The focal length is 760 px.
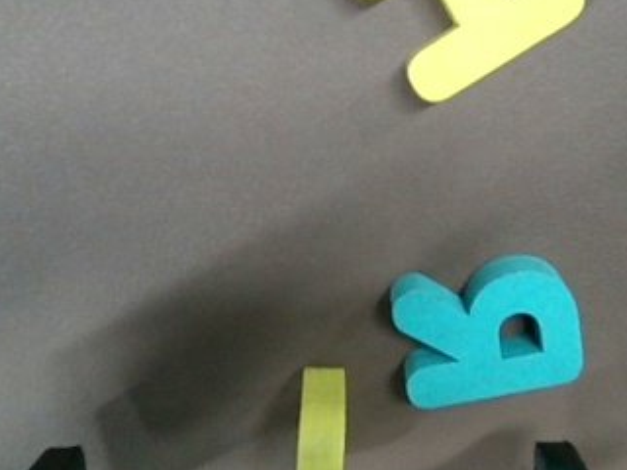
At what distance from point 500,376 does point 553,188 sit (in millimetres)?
37

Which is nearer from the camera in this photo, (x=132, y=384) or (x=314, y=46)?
(x=314, y=46)

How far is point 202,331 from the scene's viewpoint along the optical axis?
0.495ft

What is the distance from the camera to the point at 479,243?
144 mm

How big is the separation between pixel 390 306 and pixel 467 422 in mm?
35

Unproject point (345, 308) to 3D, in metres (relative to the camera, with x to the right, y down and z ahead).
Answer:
(0.007, 0.014, 0.149)

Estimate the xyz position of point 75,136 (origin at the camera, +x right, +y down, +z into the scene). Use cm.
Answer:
(-4.2, -1.8, 13.7)

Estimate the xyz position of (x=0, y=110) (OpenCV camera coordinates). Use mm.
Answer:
(-55, -22, 136)

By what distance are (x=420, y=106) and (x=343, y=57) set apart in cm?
1.6

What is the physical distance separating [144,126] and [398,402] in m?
0.07

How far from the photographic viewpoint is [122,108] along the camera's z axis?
0.444 ft

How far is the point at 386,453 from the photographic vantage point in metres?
0.16

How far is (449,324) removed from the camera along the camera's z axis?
14.0 centimetres

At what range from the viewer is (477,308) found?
0.14 meters

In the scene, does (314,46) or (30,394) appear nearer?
(314,46)

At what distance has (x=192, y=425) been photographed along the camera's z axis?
159 millimetres

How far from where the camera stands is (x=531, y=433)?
0.523 feet

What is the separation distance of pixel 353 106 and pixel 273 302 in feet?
0.14

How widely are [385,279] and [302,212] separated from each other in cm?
2.1

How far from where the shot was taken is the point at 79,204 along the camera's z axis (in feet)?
0.47
